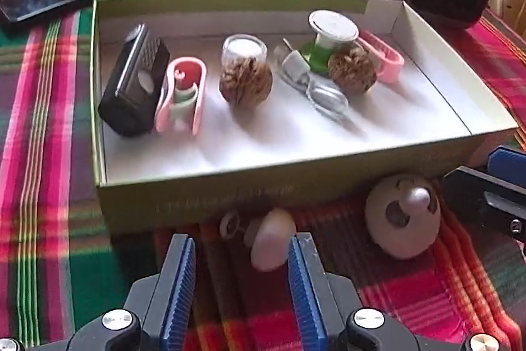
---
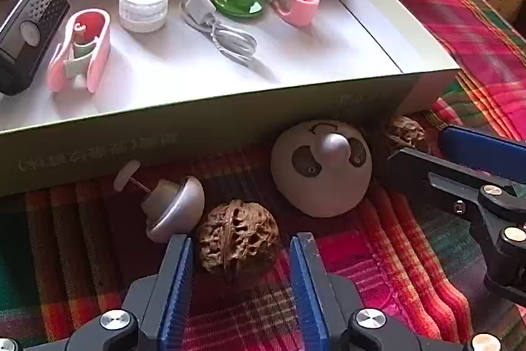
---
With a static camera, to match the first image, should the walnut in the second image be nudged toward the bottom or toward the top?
Toward the top.
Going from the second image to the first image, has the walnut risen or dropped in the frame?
Risen.
